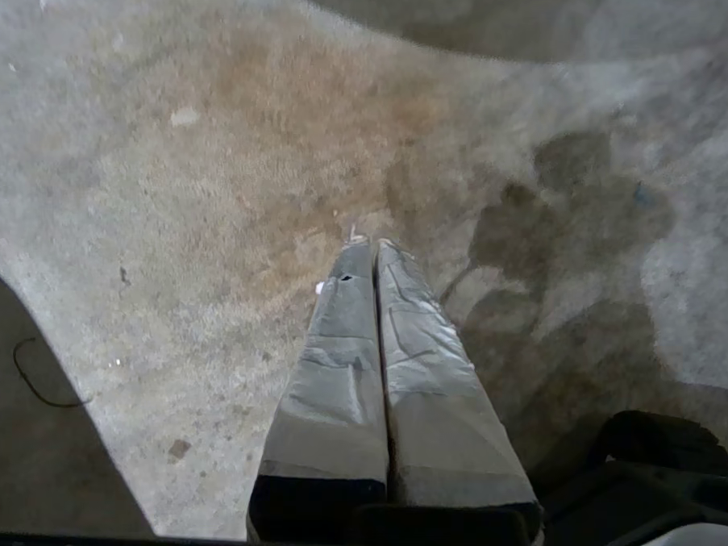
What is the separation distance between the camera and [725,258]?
55.9 centimetres

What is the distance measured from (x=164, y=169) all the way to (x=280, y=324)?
0.19 metres

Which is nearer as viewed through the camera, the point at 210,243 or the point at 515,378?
the point at 210,243

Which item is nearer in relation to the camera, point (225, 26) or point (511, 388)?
point (225, 26)

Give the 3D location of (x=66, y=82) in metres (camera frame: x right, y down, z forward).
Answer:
(-0.290, -0.186, 0.487)

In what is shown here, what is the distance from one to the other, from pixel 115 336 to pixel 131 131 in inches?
8.16

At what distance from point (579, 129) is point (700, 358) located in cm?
27.2

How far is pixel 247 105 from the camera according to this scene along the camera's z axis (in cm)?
50.4

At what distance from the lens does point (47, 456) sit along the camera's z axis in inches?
20.48

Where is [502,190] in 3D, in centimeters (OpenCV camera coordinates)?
(13.6, -8.2, 53.3)

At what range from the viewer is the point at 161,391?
1.720 feet

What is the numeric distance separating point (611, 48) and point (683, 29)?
0.233 feet

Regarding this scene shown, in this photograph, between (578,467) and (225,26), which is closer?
(225,26)

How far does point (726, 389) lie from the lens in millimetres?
574

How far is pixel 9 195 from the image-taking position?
1.615 ft

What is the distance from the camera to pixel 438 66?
516mm

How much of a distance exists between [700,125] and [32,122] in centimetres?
65.8

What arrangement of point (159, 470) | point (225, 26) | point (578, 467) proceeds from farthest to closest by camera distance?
point (578, 467) > point (159, 470) > point (225, 26)

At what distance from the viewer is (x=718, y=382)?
1.879ft

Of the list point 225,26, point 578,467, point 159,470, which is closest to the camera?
point 225,26

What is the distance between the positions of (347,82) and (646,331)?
39.7cm

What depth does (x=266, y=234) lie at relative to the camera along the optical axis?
51.8 centimetres

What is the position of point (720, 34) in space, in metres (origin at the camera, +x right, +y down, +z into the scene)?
(0.343, -0.231, 0.536)
